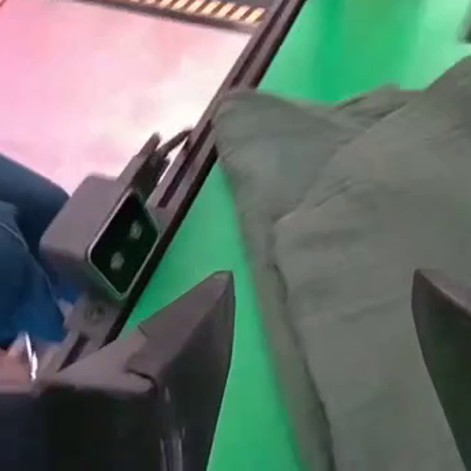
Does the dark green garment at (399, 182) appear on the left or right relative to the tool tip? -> right
